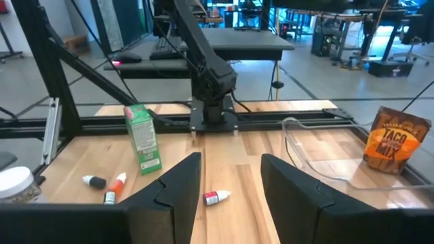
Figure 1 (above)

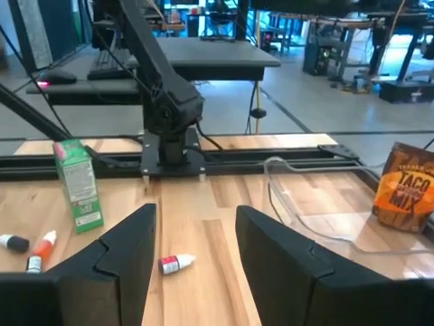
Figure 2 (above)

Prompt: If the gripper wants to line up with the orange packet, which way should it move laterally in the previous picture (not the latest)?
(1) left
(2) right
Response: 2

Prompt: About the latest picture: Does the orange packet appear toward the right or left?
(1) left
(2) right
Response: 2

